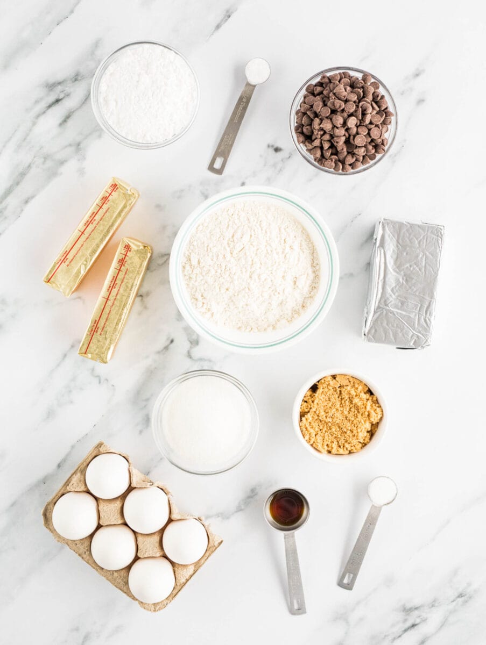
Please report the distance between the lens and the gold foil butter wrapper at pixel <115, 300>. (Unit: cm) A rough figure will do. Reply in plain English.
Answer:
Estimated at 67 centimeters.
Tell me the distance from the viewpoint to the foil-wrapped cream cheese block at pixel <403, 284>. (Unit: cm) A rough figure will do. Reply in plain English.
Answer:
I'd estimate 66 centimeters.
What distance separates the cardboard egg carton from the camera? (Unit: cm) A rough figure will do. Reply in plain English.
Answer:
It's 65 centimeters away.
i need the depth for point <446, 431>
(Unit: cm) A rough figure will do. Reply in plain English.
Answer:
71 centimeters.
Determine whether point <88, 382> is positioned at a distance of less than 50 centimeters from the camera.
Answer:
No
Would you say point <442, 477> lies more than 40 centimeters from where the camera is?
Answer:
Yes
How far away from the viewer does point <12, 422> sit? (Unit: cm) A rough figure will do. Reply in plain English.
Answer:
Maybe 70 centimeters.
